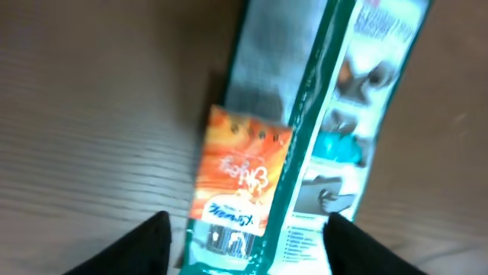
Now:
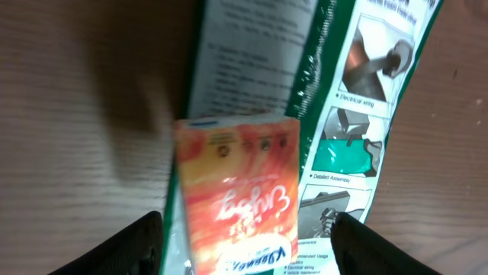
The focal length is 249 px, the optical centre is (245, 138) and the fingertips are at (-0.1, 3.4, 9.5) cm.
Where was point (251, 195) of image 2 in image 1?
[241, 165]
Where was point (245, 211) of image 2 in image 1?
[234, 174]
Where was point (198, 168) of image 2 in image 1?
[217, 133]
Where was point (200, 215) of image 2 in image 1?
[207, 165]
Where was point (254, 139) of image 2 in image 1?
[256, 129]
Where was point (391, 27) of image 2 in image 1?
[373, 55]
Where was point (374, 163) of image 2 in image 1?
[363, 156]
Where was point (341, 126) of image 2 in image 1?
[334, 123]
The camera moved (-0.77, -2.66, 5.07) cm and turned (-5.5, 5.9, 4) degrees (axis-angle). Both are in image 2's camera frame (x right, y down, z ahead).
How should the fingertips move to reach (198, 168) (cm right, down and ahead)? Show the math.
Match in image 1: (217, 133)
Lens distortion: small
Without the rotation = (217, 133) rotated by (5.5, -5.9, -4) degrees = (189, 112)
Parallax in y = 112 - 168 = -56 px
Pixels from centre = 112 - 138 = -26 px
Depth = (focal length * move down - pixels from centre * move ahead) / parallax = (249 * (-2.66) - (-26) * 5.07) / (-56) = (-662.34 - (-131.82)) / (-56) = -530.52 / (-56) = 9.5 cm
Right of the camera = (x - centre x) * depth / focal length = (198 - 245) * 9.5 / 249 = -1.8 cm
Down from the camera = (y - centre y) * depth / focal length = (168 - 138) * 9.5 / 249 = 1.1 cm
From the fingertips = (right, down, depth) - fingertips = (-1.8, 1.1, 9.5) - (-0.1, 3.4, 9.5) = (-1.7, -2.3, 0.0) cm
Would closing now pinch that exact spot? no
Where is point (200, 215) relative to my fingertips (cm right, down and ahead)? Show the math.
Match in image 1: (207, 165)
Lens distortion: small
Without the rotation = (207, 165) rotated by (5.5, -5.9, -4) degrees = (182, 145)
Parallax in y = 145 - 215 = -70 px
Pixels from centre = 145 - 138 = 7 px
Depth = (focal length * move down - pixels from centre * move ahead) / parallax = (249 * (-2.66) - 7 * 5.07) / (-70) = (-662.34 - 35.49) / (-70) = -697.83 / (-70) = 10.0 cm
Right of the camera = (x - centre x) * depth / focal length = (200 - 245) * 10.0 / 249 = -1.8 cm
Down from the camera = (y - centre y) * depth / focal length = (215 - 138) * 10.0 / 249 = 3.1 cm
From the fingertips = (right, down, depth) - fingertips = (-1.8, 3.1, 10.0) - (-0.1, 3.4, 9.5) = (-1.7, -0.3, 0.5) cm
Would closing now pinch that exact spot? maybe
